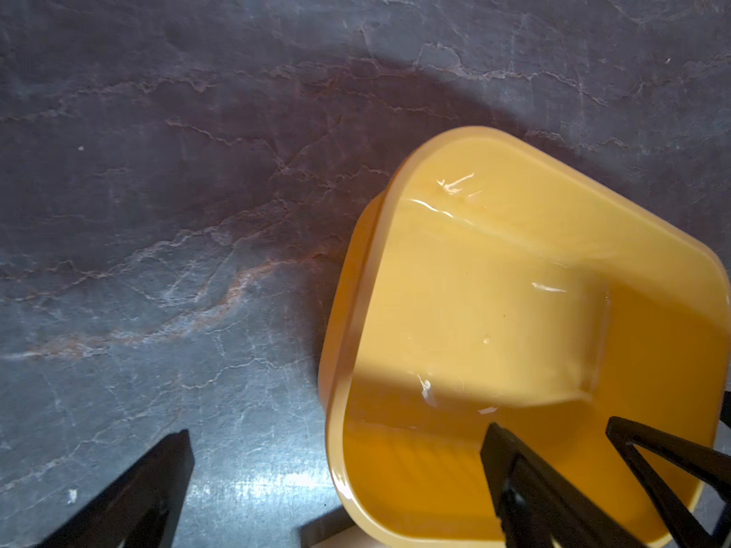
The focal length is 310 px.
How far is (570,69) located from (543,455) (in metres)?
0.267

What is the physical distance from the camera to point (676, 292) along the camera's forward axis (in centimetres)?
21.7

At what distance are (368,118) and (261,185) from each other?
2.91 inches

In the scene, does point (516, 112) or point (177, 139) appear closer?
point (177, 139)

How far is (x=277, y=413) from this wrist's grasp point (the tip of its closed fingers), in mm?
86

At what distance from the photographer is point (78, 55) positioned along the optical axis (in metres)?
0.126

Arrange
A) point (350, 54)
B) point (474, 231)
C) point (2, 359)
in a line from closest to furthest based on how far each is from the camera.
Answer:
point (2, 359), point (350, 54), point (474, 231)

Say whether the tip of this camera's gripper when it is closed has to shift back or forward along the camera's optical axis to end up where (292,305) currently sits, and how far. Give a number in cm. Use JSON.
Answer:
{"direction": "forward", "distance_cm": 7.4}

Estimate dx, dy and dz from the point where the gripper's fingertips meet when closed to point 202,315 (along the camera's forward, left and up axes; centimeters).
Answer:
(5.6, 7.5, 3.0)

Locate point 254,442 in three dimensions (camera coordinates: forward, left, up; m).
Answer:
(0.164, 0.061, -0.086)

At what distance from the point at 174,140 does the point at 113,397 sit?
120 mm

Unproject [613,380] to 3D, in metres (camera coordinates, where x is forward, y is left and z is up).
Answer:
(0.250, -0.184, -0.074)

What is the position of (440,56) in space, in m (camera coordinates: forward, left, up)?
(0.199, -0.046, 0.129)

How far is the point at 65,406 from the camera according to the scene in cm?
13.0

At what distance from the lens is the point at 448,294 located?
20.0 centimetres

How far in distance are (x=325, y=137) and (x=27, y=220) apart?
0.144m

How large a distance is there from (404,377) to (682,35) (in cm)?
36.6

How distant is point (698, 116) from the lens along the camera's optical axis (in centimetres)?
30.4

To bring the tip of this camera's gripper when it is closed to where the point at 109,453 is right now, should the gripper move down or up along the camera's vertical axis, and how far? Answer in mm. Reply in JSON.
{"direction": "down", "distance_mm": 31}

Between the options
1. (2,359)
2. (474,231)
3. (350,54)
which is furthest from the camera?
(474,231)

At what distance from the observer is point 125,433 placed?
14.0cm

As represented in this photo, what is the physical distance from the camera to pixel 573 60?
0.243 metres

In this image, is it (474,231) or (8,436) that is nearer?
(8,436)

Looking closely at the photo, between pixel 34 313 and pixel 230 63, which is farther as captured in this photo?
pixel 230 63

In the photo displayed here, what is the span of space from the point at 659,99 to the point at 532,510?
0.347 meters

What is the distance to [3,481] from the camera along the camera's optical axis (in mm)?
122

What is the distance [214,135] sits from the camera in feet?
0.491
